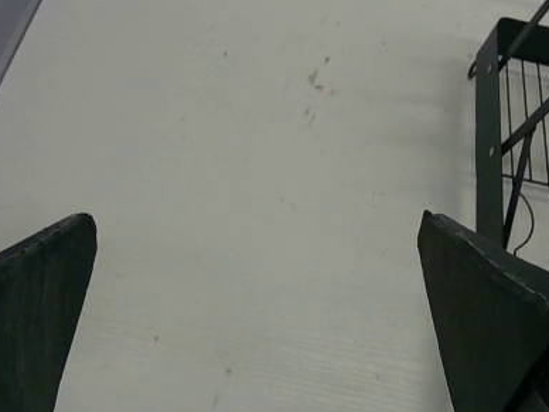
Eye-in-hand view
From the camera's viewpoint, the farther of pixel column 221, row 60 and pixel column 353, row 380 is pixel column 221, row 60.
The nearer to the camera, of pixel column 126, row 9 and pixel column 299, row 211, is pixel column 299, row 211.
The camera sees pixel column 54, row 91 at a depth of 0.529 m.
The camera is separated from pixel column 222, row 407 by 0.430 m.
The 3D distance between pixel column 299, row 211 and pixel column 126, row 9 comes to 0.292 m.
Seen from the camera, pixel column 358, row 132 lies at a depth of 0.541 m.
